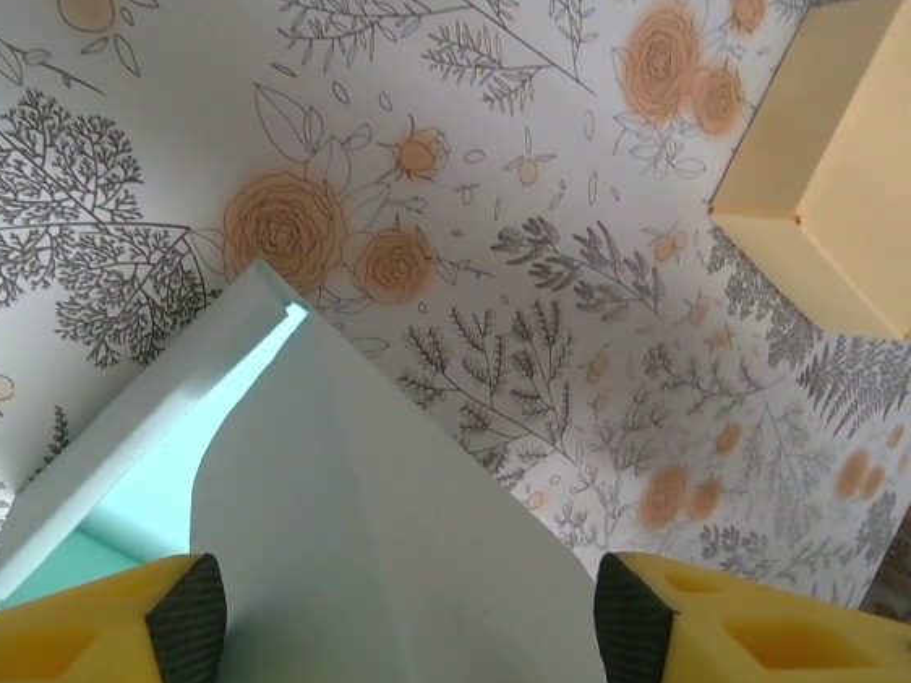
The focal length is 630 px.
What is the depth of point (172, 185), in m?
0.179
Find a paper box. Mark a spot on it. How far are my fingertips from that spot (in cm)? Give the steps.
Where the fingertips would meet: pixel (409, 582), depth ~ 9.4 cm
Paper box: pixel (811, 197), depth ~ 26.1 cm
Forward = object depth - fingertip depth = 26.1 - 9.4 = 16.7 cm
Right of the fingertips ~ 17.1 cm
Down from the fingertips ~ -9.9 cm
Total distance = sqrt(forward**2 + right**2 + down**2) = sqrt(16.7**2 + 17.1**2 + (-9.9)**2) = 25.9 cm
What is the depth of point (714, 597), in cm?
7.4
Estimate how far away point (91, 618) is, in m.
0.071
